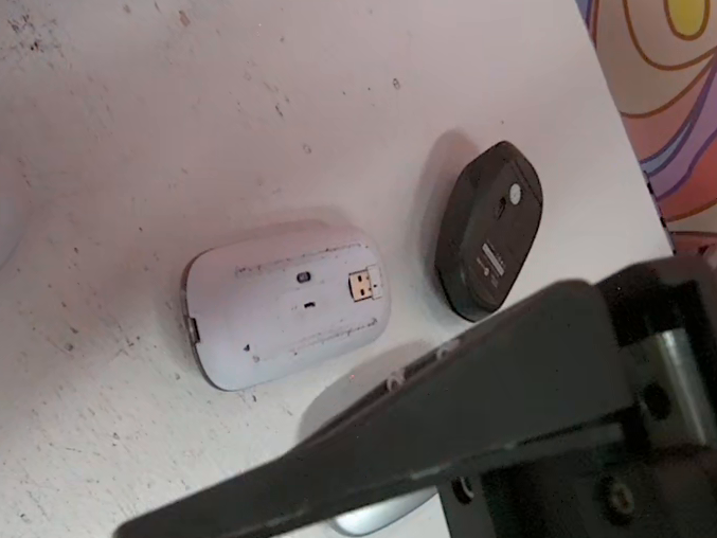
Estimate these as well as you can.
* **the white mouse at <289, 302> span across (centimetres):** 5.5
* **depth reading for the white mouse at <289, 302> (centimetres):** 29.8
